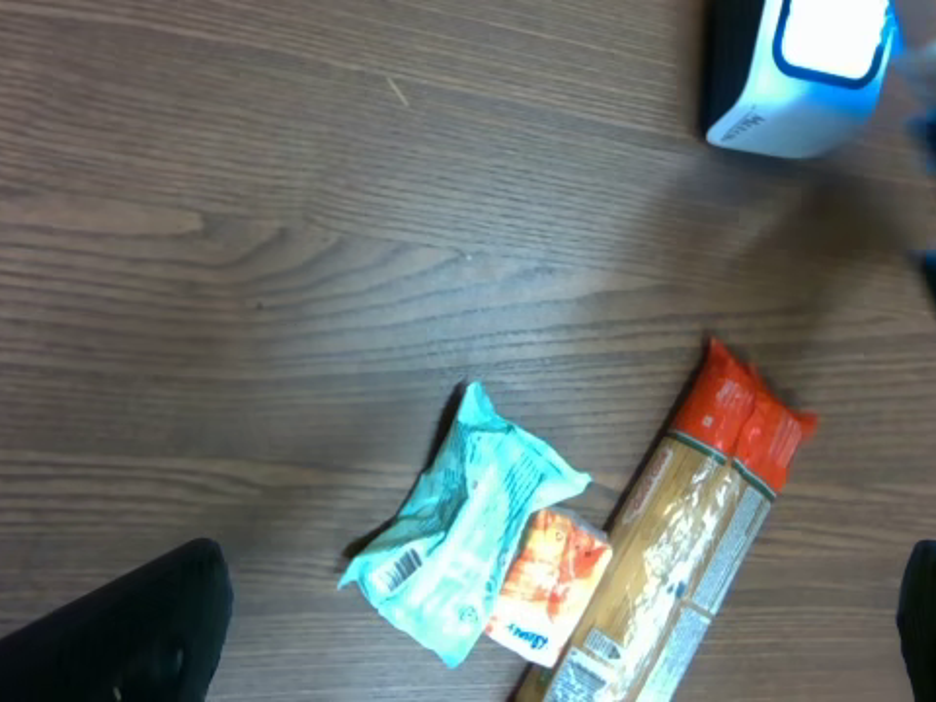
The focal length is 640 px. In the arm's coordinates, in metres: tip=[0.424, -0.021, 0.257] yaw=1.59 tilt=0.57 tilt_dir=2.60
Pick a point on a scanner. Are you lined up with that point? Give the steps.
Scanner: pixel (800, 71)
Going straight down, the gripper lands at: (395, 421)
Error right in the image: about 0.210 m
Error up in the image: about 0.197 m
Image right, in the arm's axes = (cos(yaw), sin(yaw)) = (cos(1.59), sin(1.59)) = (-0.019, 1.000)
Image up, in the arm's axes = (-sin(yaw), cos(yaw)) = (-1.000, -0.019)
Move = error right * image right + error up * image up = 0.210 * (-0.019, 1.000) + 0.197 * (-1.000, -0.019) = (-0.201, 0.206) m
Goal = tip + move = (0.424, -0.021) + (-0.201, 0.206) = (0.223, 0.185) m
Distance to move = sqrt((-0.201)^2 + 0.206^2) = 0.288 m
Lined up (within 0.02 m)? 0.288 >= 0.02, so no
